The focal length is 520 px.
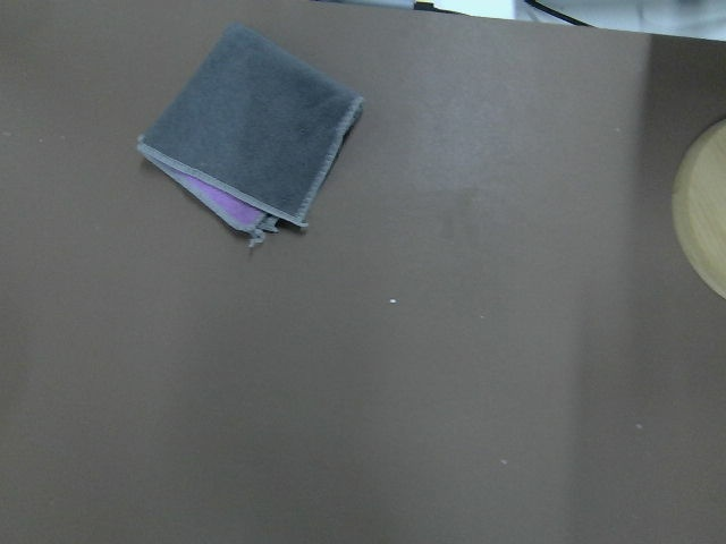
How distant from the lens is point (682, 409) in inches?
13.62

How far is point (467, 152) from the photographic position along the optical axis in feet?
1.25

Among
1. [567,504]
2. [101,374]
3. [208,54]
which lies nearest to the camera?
[567,504]

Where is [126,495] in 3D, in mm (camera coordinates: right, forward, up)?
(-157, 346, -149)

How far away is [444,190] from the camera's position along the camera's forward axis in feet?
1.23

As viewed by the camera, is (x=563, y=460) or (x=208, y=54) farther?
(x=208, y=54)

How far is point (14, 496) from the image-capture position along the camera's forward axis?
13.68 inches

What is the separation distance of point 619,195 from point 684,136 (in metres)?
0.07

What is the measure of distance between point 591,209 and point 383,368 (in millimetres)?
185

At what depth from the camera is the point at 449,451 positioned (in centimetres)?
34.5

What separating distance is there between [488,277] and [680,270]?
0.13m

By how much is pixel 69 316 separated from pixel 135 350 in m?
0.05

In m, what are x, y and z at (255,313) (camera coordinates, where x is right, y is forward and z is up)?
(-0.075, 0.364, -0.030)

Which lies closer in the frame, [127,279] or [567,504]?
[567,504]

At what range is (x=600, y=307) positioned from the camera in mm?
359

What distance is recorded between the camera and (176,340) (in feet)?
1.19

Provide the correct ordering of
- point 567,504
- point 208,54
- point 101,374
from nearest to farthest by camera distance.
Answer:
point 567,504, point 101,374, point 208,54

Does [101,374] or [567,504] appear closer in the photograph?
[567,504]

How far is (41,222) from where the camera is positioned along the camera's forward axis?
380 millimetres

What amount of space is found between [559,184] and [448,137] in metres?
0.09

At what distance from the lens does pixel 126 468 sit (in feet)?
1.14

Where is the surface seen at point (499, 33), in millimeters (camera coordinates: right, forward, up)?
(102, 396, 179)

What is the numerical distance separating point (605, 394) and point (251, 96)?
0.32 metres
